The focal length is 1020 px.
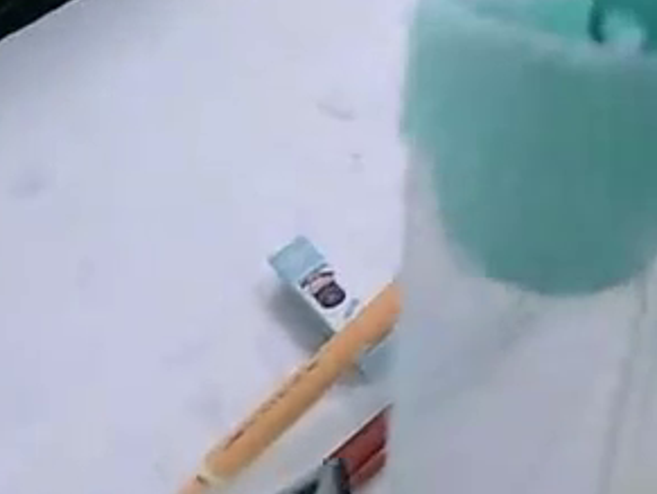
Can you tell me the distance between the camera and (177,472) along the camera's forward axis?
337mm

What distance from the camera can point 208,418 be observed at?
0.350 metres

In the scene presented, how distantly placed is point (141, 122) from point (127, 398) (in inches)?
5.99

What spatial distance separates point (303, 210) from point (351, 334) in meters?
0.086

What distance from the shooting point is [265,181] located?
426 mm

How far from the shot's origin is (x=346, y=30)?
0.486m

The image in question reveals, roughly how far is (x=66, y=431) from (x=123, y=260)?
0.260 feet

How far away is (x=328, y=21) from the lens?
49.3cm

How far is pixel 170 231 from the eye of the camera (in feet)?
1.367

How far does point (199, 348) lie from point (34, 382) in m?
0.061

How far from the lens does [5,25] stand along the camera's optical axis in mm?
707

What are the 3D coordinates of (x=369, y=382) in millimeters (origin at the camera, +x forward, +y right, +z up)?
(343, 14, -46)

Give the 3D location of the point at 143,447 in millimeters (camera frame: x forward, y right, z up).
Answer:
(347, -62, -68)

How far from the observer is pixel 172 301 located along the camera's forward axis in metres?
0.390

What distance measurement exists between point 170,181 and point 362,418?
154 mm

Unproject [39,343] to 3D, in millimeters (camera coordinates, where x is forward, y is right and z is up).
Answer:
(391, -108, -37)

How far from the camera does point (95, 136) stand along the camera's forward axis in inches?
18.43
